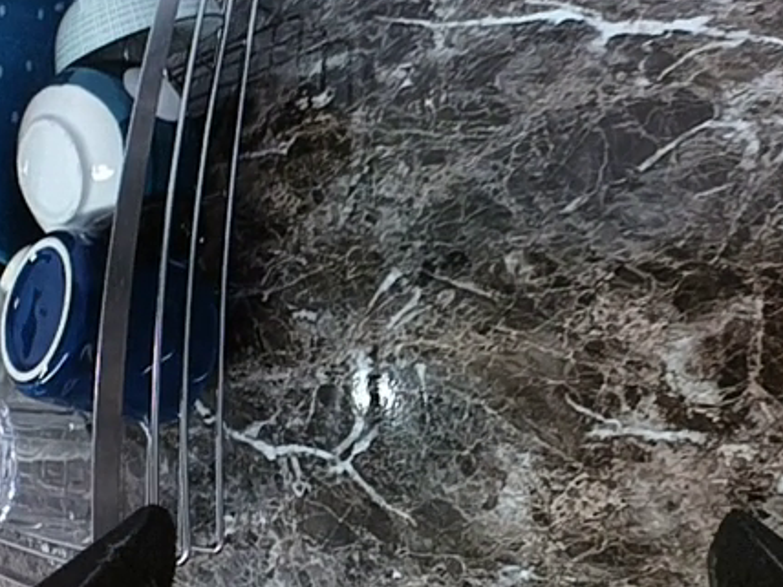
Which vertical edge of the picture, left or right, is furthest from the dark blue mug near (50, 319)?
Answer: Right.
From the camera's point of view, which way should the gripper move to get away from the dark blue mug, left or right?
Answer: Right.
